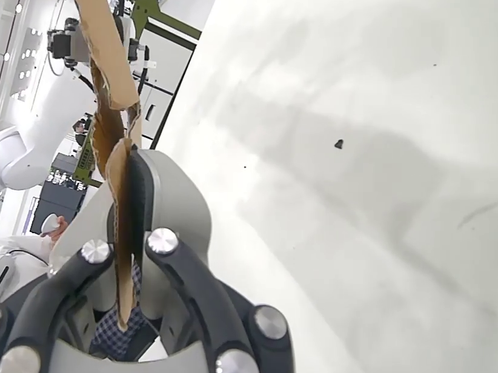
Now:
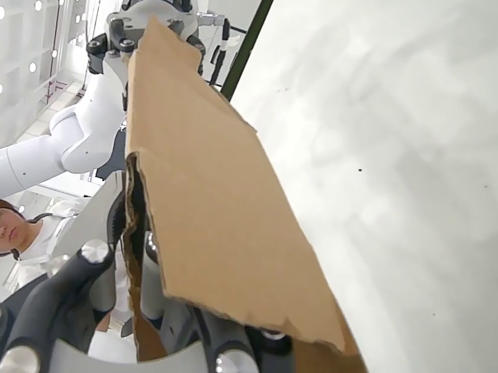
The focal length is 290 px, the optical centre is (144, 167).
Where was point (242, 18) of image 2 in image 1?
[170, 83]
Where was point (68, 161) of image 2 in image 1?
[9, 176]
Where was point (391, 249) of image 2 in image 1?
[264, 212]
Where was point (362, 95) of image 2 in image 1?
[244, 116]
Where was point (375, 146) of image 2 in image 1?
[252, 147]
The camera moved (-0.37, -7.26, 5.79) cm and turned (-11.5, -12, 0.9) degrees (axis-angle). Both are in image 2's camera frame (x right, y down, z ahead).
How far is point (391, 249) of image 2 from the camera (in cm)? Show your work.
Match in image 1: (264, 212)
Lens distortion: too large to triangulate
Depth ≈ 20.1 cm
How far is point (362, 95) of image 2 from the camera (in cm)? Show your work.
Match in image 1: (244, 116)
Lens distortion: too large to triangulate
Depth ≈ 26.5 cm
